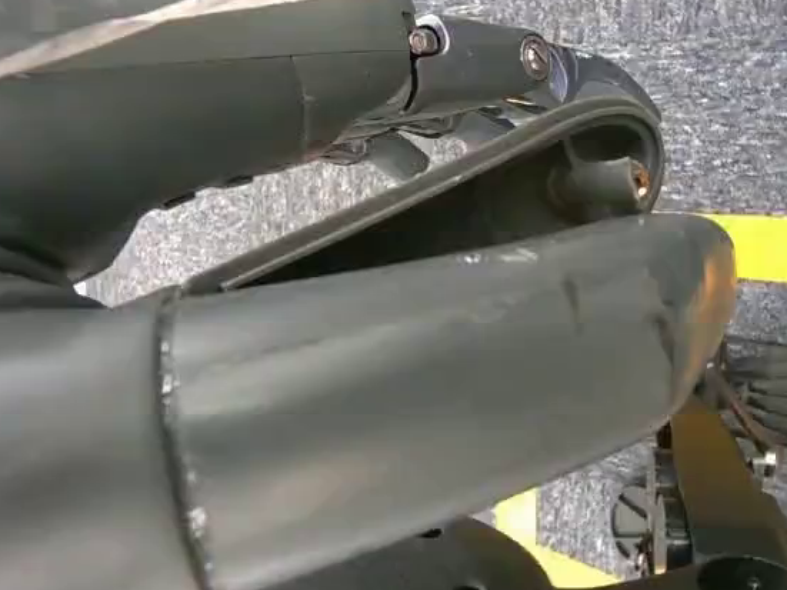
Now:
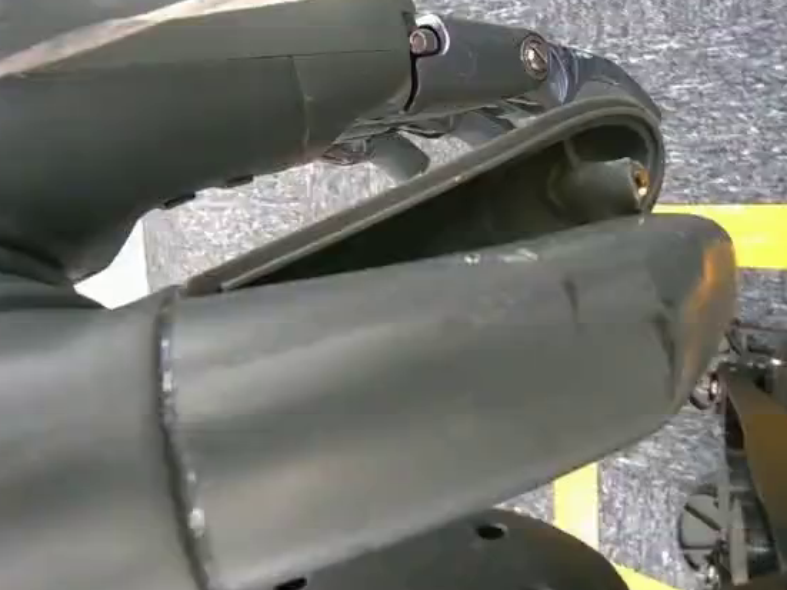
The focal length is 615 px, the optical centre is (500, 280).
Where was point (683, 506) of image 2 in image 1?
[617, 496]
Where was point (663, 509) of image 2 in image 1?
[599, 499]
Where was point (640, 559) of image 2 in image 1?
[575, 546]
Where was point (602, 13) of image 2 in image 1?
[559, 18]
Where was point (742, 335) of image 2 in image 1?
hidden
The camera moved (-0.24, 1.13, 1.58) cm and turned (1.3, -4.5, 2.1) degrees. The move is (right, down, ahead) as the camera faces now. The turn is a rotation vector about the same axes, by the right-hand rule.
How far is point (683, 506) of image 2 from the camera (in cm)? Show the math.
Same point in image 1: (617, 496)
Lens distortion: small
With the camera's turn undone = (617, 496) rotated by (-1.3, 4.5, -2.1) degrees = (677, 511)
Shift in x = 677 - 683 = -6 px, too small to triangulate
Depth by eye ≈ 73.3 cm
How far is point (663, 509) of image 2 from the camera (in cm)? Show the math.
Same point in image 1: (599, 499)
Lens distortion: small
With the camera's turn undone = (599, 499) rotated by (-1.3, 4.5, -2.1) degrees = (659, 514)
Shift in y = 514 - 509 = 5 px, too small to triangulate
Depth by eye ≈ 75.2 cm
